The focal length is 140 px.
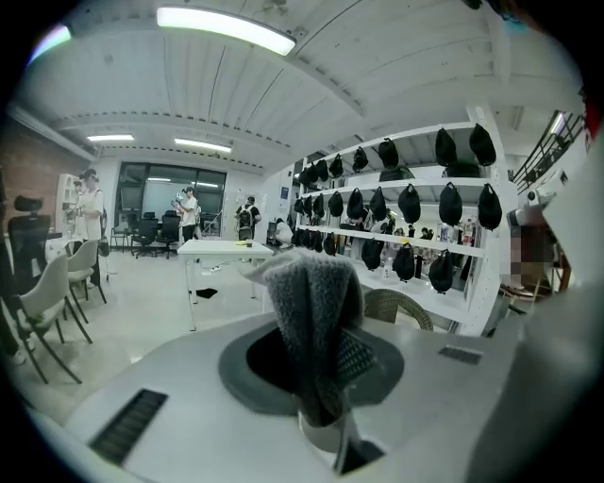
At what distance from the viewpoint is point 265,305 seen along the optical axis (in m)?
1.374

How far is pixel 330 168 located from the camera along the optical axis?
1.385 meters

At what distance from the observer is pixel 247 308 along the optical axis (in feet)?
4.991

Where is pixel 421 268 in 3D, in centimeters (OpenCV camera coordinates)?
(211.3, 51.9, 211.9)

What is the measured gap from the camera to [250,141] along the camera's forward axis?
8.408 ft

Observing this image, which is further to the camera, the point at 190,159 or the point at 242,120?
the point at 190,159

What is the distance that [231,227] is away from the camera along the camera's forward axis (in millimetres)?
4079

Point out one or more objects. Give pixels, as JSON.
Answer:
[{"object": "cloth", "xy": [311, 295]}]

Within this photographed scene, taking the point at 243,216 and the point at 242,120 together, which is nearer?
the point at 242,120

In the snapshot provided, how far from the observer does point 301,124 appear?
7.127 feet

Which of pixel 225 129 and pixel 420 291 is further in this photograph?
pixel 225 129

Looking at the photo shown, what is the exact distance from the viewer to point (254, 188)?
4.442 m

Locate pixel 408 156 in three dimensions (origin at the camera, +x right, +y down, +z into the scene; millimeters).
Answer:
(1063, -863, 1140)

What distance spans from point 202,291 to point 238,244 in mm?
1020

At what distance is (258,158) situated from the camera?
12.262 feet

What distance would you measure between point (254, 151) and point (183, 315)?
387.0 centimetres

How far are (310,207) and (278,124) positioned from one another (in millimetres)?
1963

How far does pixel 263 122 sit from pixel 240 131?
2.039ft
